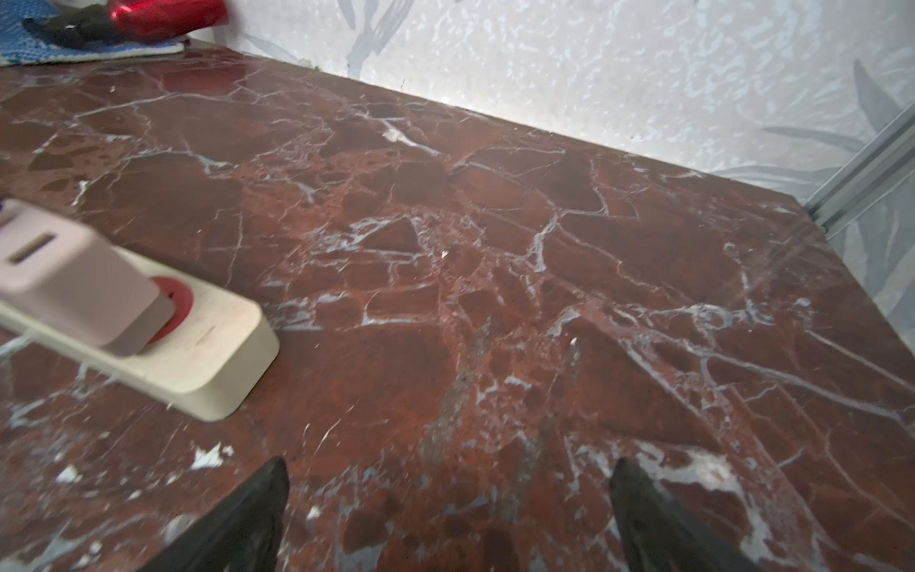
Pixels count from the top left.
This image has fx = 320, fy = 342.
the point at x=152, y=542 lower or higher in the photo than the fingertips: lower
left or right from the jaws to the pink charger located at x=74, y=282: left
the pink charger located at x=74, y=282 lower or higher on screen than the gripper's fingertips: higher
